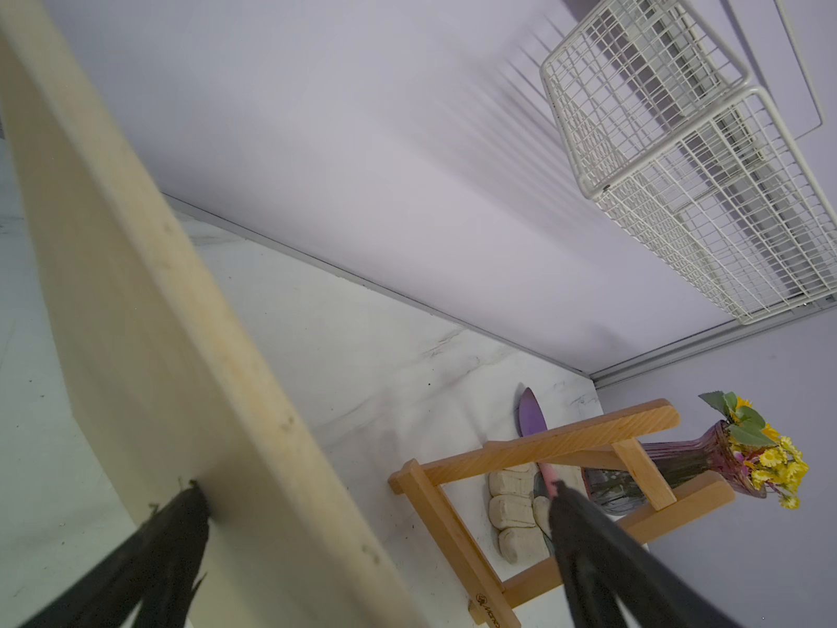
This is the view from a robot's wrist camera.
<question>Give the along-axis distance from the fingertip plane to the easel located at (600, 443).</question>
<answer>Roughly 16.7 cm.</answer>
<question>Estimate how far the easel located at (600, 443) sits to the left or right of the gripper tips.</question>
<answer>19.1 cm right.</answer>
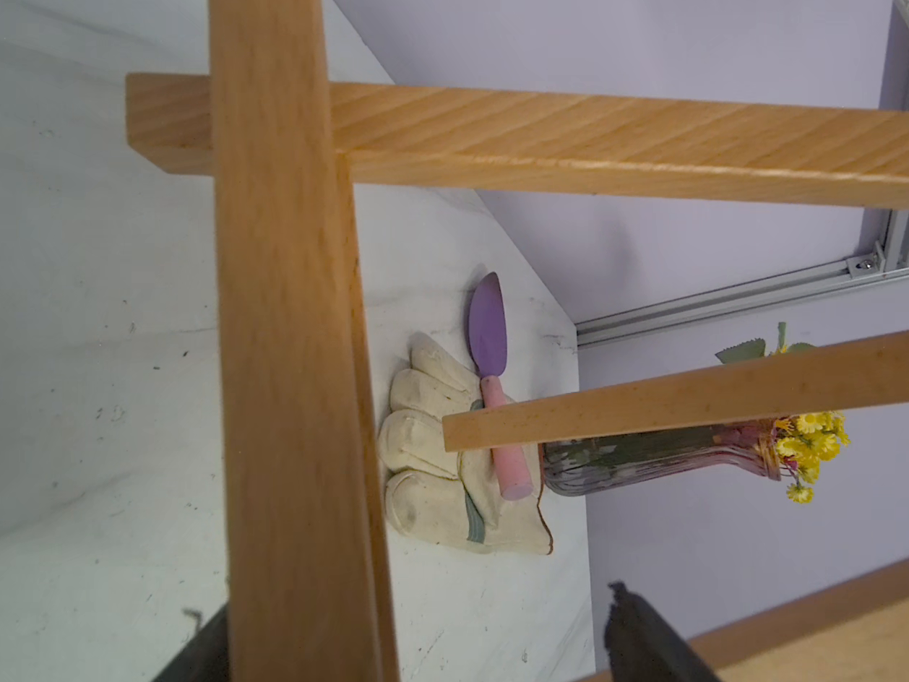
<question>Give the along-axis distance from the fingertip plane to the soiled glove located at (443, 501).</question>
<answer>Roughly 19.6 cm.</answer>
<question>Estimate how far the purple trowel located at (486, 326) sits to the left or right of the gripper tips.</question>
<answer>4.0 cm right.</answer>
